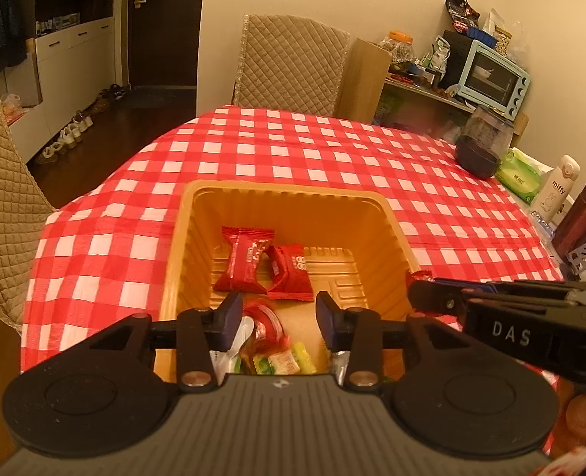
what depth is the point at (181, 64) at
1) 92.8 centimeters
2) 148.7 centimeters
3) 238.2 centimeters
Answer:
3
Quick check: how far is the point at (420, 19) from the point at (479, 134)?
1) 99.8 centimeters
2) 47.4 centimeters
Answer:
1
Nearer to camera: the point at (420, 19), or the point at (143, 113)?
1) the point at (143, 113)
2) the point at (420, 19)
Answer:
2
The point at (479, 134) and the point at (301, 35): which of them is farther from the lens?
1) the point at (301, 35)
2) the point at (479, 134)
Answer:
1
